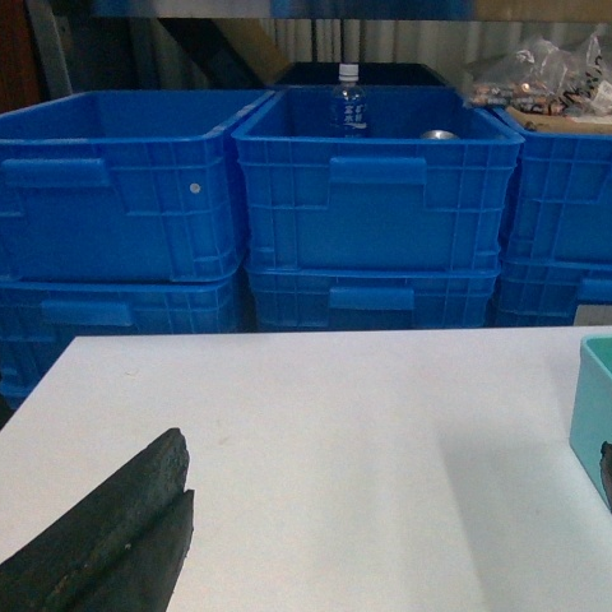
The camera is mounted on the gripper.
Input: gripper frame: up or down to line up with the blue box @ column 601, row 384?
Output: Down
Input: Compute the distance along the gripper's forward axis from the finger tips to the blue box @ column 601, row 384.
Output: About 0.223 m
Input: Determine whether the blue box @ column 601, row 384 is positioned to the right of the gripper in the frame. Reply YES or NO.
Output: YES
